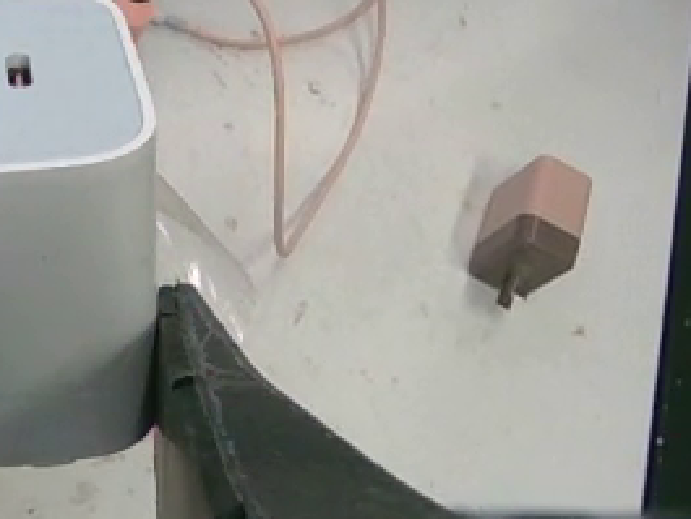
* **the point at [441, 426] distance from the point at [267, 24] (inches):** 7.3
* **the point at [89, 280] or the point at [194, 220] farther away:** point at [194, 220]
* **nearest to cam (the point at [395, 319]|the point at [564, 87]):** point at [395, 319]
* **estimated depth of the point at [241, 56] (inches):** 19.2
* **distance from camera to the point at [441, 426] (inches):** 18.5
